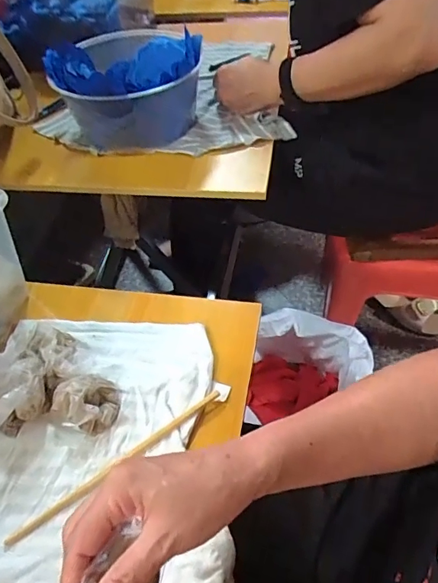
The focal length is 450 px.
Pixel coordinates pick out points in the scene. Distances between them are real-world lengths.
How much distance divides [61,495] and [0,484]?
0.201 feet

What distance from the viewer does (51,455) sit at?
1.438 ft

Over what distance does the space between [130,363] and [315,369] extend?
583 mm

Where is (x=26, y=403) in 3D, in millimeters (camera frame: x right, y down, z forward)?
(-188, 110, 441)

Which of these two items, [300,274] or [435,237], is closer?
[435,237]

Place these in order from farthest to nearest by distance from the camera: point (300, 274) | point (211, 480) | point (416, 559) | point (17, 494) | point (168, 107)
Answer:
1. point (300, 274)
2. point (168, 107)
3. point (17, 494)
4. point (416, 559)
5. point (211, 480)

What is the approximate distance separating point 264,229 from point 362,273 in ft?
1.446

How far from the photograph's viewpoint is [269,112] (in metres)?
0.700

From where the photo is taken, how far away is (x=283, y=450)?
29.4cm

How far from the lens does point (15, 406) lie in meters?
0.444

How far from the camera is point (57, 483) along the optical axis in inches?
16.57

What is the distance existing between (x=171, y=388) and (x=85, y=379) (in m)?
0.089

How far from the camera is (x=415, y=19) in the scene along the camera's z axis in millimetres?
501

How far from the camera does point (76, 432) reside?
17.66 inches

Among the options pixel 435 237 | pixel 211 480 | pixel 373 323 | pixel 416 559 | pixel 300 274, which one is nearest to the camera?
pixel 211 480

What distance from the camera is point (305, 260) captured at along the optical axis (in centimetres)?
123.0

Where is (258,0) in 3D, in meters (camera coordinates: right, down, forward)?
(0.100, -0.744, 1.149)

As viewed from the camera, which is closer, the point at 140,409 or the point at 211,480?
the point at 211,480

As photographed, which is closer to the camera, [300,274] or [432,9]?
[432,9]

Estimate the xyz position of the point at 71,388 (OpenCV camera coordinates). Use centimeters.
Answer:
(-14.8, 9.8, 45.2)

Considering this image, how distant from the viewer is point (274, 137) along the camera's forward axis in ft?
2.234

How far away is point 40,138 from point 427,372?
677 millimetres
